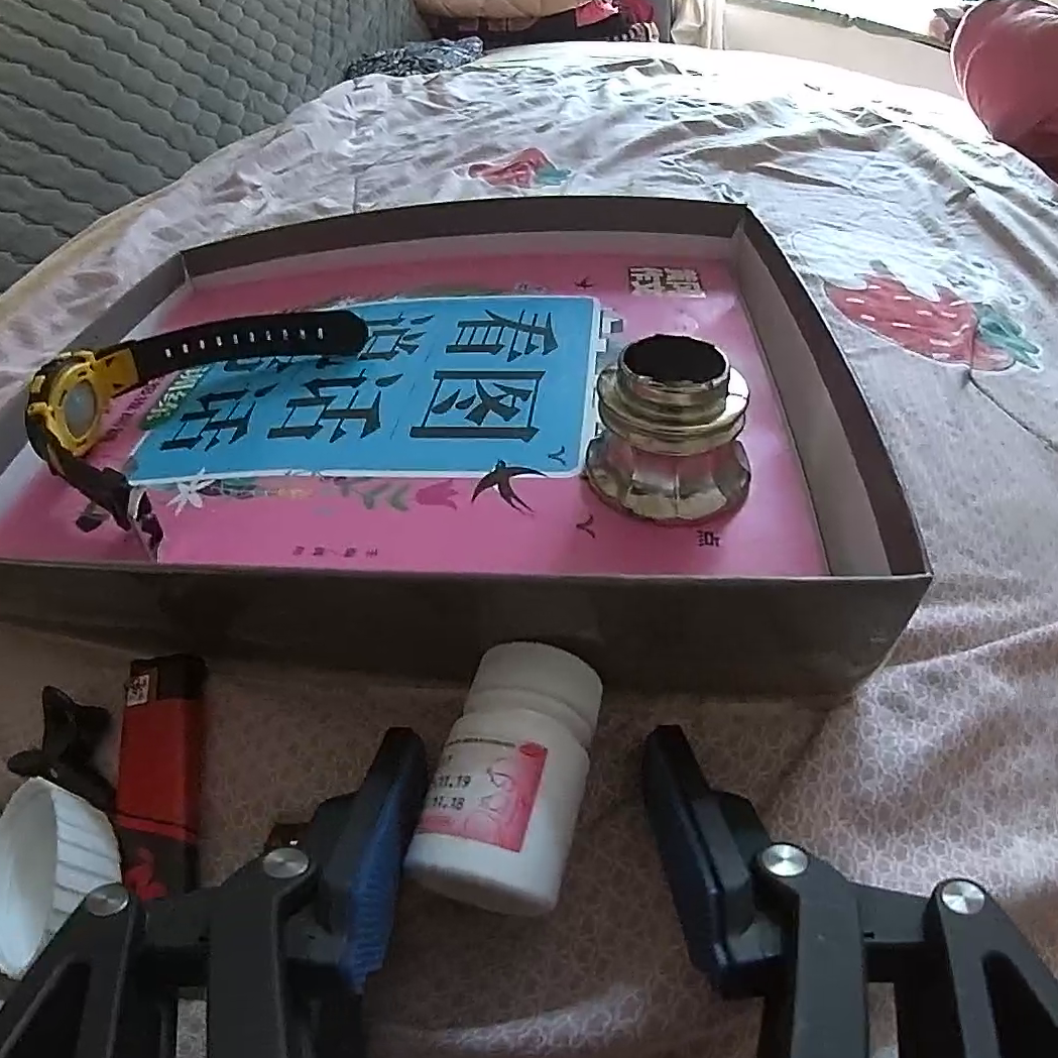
> depth of the red lighter
About 12.4 centimetres
> What would you say the width of the small white bottle is?
About 2.5 centimetres
> How much distance separates the camera from the white lid near (518, 668)?
About 11.0 centimetres
